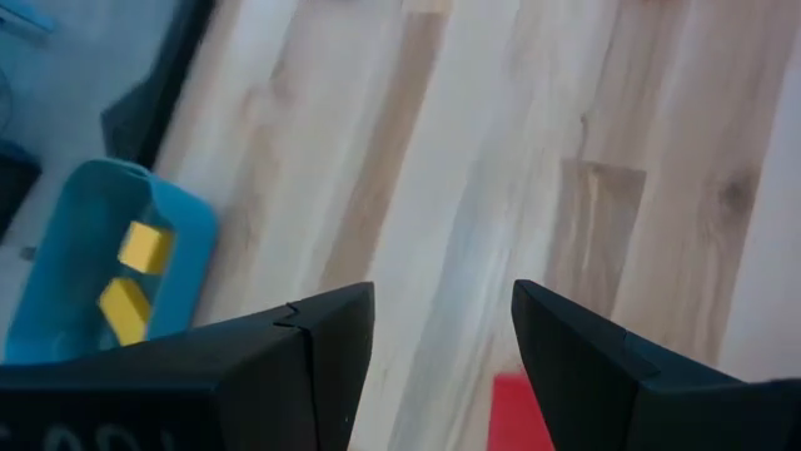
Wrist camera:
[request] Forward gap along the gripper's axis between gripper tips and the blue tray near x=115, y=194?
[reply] 0.199 m
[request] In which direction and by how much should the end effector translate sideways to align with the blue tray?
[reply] 0.231 m to the left
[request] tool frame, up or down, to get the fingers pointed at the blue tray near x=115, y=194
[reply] down
